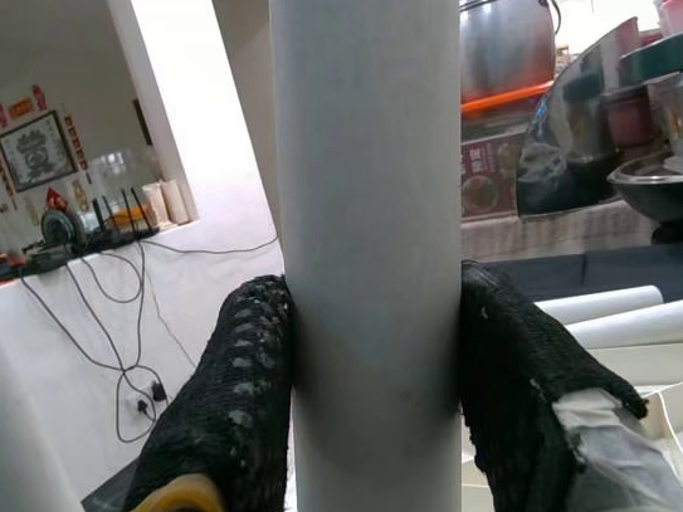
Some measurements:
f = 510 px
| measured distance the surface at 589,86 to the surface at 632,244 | 12.7 in |
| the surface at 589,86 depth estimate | 40.0 in |
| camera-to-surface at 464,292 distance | 3.5 in |
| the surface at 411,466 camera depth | 3.4 in |
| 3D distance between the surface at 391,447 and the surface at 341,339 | 0.8 in |
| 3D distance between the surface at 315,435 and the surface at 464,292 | 1.4 in |
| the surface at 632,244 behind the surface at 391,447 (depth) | 35.9 in |
